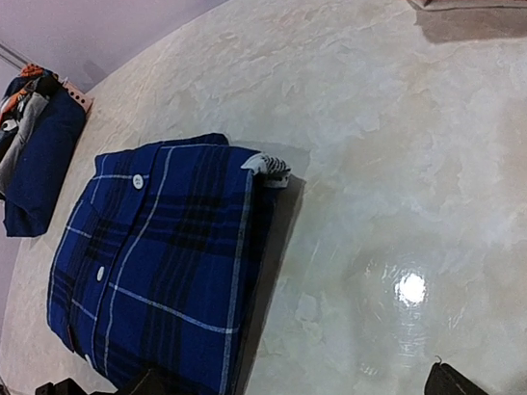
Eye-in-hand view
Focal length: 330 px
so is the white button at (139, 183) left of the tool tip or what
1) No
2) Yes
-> 2) Yes
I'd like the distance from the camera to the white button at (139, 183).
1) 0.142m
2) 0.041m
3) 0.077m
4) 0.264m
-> 4) 0.264m
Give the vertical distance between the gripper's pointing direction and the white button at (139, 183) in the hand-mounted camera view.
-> 0.006m up
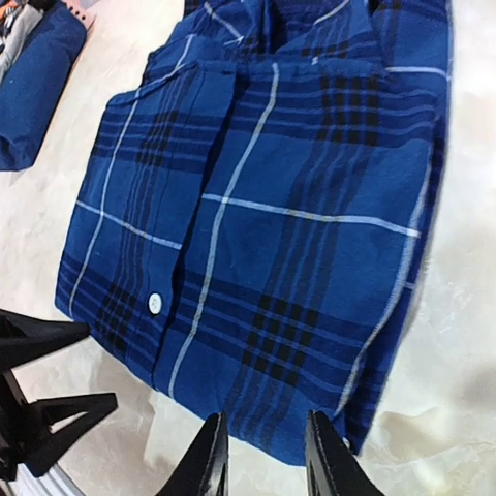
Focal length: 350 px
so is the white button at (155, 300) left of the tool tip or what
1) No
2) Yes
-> 2) Yes
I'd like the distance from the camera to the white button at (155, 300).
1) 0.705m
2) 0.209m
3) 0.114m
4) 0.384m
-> 2) 0.209m
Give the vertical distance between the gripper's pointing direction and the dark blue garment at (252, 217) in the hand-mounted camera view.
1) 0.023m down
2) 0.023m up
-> 2) 0.023m up
